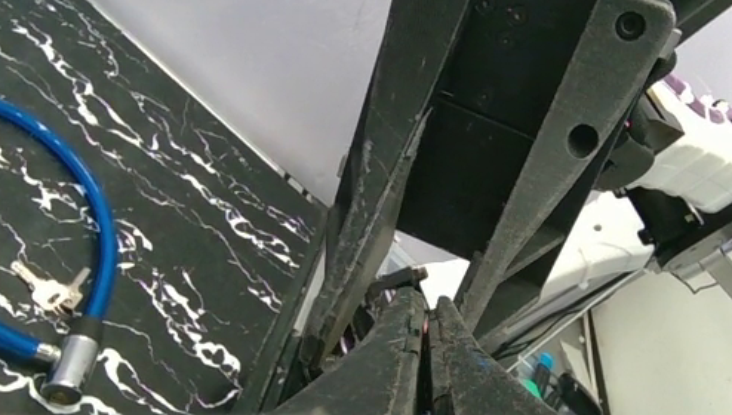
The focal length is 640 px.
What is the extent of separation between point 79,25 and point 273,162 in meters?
0.251

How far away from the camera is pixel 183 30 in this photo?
0.745 m

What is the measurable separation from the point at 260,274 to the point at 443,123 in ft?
1.548

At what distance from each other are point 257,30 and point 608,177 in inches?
20.31

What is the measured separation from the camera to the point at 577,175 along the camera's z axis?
0.167 meters

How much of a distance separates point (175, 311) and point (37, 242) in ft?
0.375

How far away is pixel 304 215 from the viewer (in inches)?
29.78

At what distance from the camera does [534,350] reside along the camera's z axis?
88.5 cm

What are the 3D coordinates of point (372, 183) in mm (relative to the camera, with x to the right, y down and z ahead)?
(2, -6, 167)

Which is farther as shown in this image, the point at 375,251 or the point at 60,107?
the point at 60,107

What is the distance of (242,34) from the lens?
2.416ft

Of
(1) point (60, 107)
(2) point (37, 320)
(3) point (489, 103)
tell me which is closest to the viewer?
(3) point (489, 103)

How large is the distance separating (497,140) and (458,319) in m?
0.090

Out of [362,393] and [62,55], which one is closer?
[362,393]

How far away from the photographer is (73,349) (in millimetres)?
438

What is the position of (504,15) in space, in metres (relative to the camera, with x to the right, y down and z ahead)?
(0.040, -0.055, 0.180)

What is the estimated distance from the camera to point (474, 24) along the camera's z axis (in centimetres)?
18.4

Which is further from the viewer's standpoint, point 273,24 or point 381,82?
point 273,24

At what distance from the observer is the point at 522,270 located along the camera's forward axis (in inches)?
8.01

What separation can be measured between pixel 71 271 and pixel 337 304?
1.319 ft

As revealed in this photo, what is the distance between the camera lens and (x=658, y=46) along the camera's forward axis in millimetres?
163

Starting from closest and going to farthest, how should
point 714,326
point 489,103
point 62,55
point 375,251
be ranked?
point 375,251
point 489,103
point 62,55
point 714,326

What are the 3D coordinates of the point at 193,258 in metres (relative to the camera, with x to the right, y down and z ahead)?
(-0.152, 0.046, 0.593)
